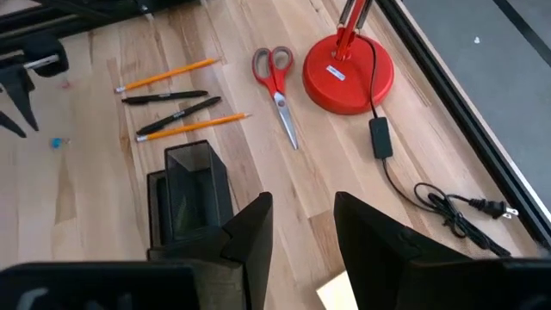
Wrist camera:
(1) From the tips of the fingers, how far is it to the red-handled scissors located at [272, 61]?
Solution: Approx. 40.6 cm.
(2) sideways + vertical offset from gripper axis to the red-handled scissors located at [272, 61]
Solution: 2.6 cm to the left and 3.9 cm up.
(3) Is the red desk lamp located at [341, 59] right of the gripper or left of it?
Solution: Right.
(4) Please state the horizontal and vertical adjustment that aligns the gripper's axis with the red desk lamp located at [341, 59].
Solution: 8.6 cm to the right and 4.2 cm up.
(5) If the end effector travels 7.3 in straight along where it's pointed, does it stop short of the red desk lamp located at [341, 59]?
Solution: Yes.
